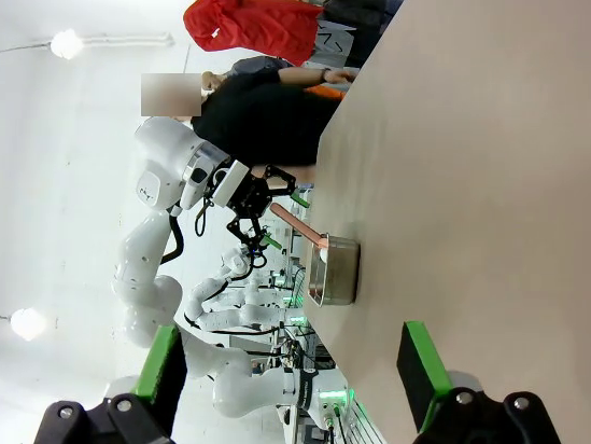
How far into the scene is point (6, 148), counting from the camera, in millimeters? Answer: 3743 millimeters, roughly.
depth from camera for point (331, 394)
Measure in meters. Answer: About 1.036 meters.
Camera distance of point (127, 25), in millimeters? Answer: That's 4069 millimeters.
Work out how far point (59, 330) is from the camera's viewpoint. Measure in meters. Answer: Looks like 4.058 meters.
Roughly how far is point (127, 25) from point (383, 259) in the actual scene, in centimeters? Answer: roughly 483.8 centimeters
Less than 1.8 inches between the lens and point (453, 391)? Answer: no
